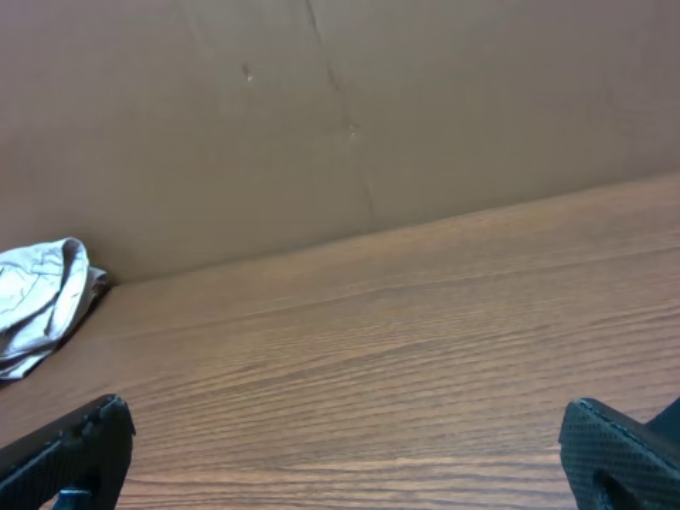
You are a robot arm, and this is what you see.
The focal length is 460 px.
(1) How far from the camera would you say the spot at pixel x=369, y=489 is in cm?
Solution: 29.4 centimeters.
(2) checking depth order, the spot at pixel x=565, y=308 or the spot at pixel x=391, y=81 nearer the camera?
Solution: The spot at pixel x=565, y=308.
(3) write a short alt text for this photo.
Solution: open gripper fingers over a mostly bare wooden surface, with a crumpled pale cloth off to the left.
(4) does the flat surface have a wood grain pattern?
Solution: yes, it does
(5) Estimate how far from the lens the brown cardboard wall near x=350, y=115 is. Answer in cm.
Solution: 58.5 centimeters.
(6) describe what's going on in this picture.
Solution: a gripper with two dark, ridged fingers is held open over a brown wood-grain surface. a plain brown upright panel with a few scuffs and a crease runs along the back. a crumpled, light-coloured piece of cloth sits at the left edge, and the middle of the surface is empty.
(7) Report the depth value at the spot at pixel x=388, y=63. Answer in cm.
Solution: 54.7 centimeters.
